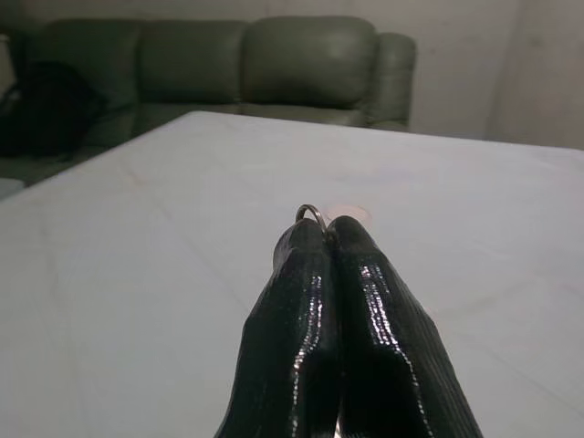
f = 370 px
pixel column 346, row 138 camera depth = 835 mm
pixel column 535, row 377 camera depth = 217 mm
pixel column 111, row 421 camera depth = 190 mm
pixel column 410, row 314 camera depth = 64 mm
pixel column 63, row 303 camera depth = 269 mm
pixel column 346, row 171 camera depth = 542 mm
